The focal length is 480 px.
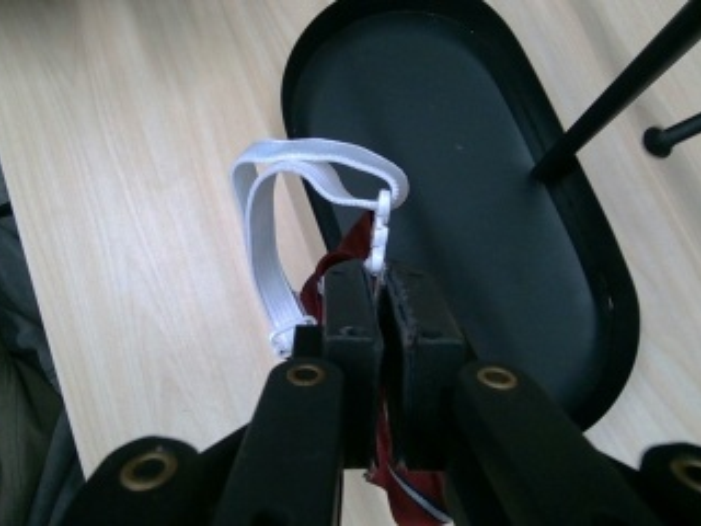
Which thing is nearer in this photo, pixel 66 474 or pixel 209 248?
pixel 209 248

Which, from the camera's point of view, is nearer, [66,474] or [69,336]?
[69,336]

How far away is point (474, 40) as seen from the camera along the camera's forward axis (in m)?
0.325

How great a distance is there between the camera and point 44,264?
31.8 centimetres

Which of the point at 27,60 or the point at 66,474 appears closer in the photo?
the point at 27,60

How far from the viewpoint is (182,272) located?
0.313 meters

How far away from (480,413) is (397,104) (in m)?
0.290

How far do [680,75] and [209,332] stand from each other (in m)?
0.352

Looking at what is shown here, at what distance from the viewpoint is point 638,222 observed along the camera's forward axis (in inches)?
12.14

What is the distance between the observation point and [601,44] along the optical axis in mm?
328

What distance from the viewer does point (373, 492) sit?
287 mm

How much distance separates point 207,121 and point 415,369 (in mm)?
301

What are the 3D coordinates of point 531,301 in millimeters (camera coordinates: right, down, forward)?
(111, 24, 300)

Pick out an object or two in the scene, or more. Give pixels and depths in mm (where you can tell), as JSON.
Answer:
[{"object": "strap", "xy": [301, 207], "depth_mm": 317}, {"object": "small white clip", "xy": [382, 224]}]

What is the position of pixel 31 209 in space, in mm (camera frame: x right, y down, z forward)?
(-226, -38, 324)

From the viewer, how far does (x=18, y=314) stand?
38.9 cm

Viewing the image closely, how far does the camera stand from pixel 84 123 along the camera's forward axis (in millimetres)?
333

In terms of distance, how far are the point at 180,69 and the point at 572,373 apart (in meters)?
0.332
